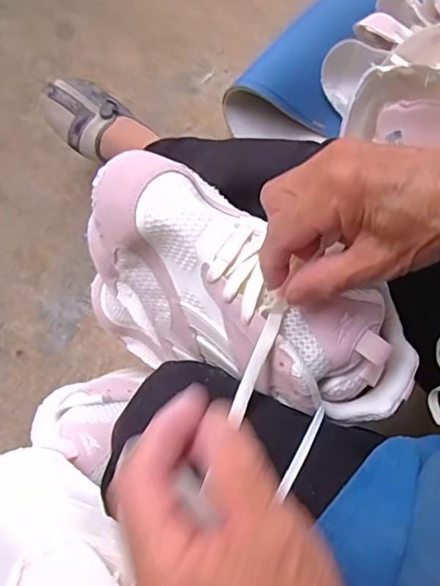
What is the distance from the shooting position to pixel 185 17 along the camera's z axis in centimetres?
90.3

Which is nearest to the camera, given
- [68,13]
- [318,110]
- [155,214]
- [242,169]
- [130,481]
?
[130,481]

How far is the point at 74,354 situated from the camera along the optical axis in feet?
2.45

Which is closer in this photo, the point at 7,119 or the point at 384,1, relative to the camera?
the point at 384,1

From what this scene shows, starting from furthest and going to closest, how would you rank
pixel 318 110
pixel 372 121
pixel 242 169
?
pixel 318 110 > pixel 372 121 > pixel 242 169

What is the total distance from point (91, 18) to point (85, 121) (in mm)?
285

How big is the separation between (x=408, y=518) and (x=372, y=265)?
5.95 inches

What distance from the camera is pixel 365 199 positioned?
0.25 meters

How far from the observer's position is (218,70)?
0.87 m

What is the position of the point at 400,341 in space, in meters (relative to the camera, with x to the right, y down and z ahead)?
(0.125, 0.034, 0.357)

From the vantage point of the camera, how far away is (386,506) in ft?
0.97

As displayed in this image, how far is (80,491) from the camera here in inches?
15.60

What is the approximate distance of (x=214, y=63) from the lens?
0.87 meters

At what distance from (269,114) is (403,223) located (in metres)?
0.58

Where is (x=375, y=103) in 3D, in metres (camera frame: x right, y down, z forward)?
(0.192, -0.225, 0.660)

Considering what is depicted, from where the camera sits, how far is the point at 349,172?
25.6 centimetres

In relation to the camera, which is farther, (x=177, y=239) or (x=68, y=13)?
(x=68, y=13)

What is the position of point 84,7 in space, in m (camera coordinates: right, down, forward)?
(-0.202, -0.438, 0.916)

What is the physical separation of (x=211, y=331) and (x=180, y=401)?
122 millimetres

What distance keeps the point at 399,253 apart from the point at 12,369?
2.022ft

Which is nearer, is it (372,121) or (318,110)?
(372,121)

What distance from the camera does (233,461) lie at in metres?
0.20

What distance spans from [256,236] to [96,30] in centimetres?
70.4
